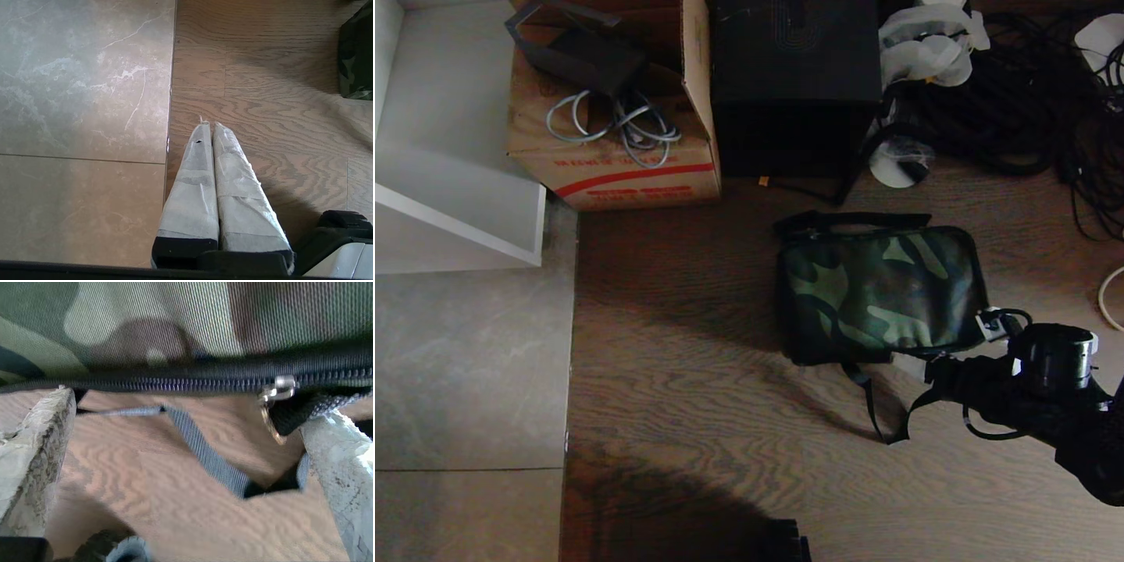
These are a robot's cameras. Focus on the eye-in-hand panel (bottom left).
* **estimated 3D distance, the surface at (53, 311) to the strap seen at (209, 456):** 230 mm
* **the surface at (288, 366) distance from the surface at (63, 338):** 93 mm
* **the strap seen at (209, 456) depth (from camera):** 316 mm
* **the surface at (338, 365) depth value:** 91 mm
